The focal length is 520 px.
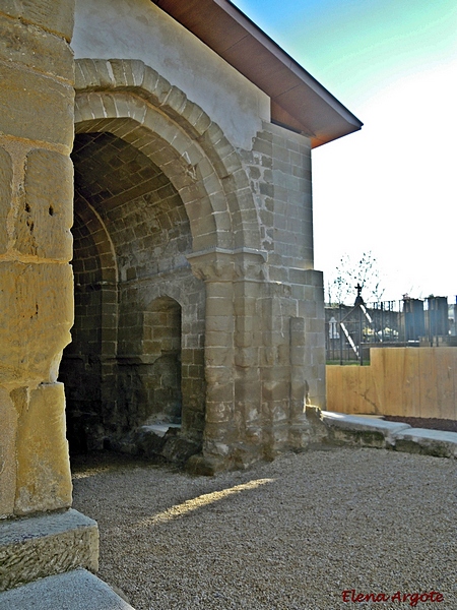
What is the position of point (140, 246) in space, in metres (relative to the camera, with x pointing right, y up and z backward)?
(-1.38, 0.92, -8.20)

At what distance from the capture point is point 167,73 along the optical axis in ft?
20.4

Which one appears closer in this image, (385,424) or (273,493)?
(273,493)

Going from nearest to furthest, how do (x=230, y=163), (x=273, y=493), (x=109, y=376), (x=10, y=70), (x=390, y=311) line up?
(x=10, y=70)
(x=273, y=493)
(x=230, y=163)
(x=109, y=376)
(x=390, y=311)

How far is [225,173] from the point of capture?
6.68 meters

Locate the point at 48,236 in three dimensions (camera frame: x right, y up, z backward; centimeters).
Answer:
(-56, 21, -161)

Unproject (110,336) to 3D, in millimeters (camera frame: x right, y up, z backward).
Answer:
(-1966, -515, -8664)

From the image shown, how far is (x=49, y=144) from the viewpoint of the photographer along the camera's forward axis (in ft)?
5.36

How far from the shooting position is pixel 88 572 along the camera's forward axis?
4.85 feet

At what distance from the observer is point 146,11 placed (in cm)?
604

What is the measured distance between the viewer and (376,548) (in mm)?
3578

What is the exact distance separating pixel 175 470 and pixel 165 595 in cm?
353

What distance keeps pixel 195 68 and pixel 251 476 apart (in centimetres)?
497

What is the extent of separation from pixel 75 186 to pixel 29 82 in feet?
21.8

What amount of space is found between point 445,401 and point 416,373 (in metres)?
0.57

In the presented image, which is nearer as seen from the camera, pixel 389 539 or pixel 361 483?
pixel 389 539

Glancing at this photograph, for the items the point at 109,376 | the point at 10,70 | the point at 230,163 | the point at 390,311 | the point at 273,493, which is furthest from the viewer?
the point at 390,311

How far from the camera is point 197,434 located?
6.84m

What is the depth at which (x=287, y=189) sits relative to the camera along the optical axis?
24.0 ft

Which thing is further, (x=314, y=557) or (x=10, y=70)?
(x=314, y=557)

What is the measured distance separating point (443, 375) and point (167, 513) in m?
5.10

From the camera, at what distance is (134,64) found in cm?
577

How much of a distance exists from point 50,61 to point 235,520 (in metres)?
3.72
